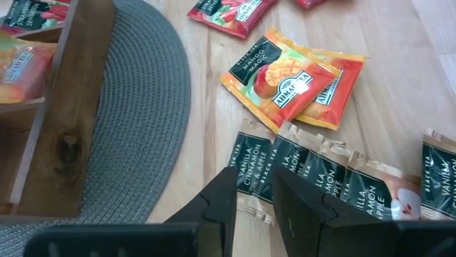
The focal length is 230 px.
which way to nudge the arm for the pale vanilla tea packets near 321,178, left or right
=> right
